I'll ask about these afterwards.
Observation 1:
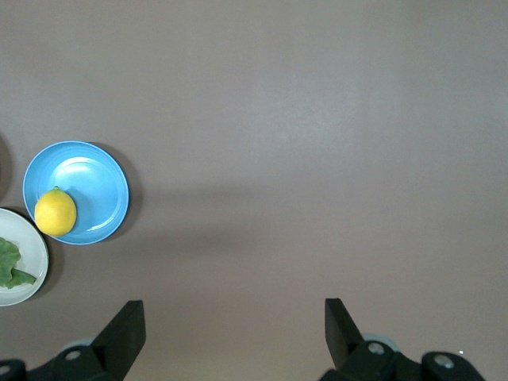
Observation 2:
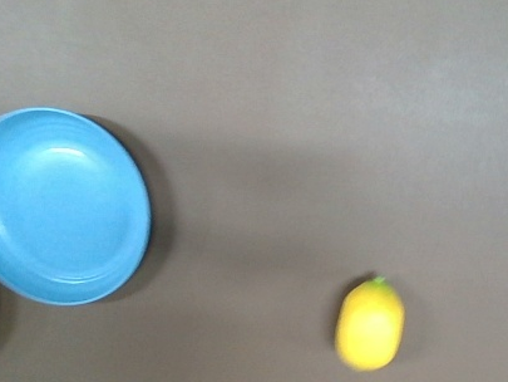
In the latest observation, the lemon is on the right.
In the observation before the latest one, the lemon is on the left.
